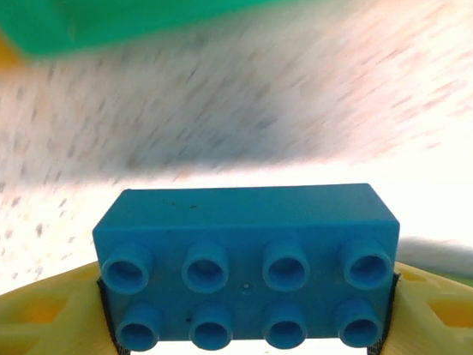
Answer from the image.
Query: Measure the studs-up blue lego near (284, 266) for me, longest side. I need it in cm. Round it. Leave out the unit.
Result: 6
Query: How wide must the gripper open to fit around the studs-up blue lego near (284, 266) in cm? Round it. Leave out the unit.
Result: 4
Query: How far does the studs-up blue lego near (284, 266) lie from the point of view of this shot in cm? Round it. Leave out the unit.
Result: 7
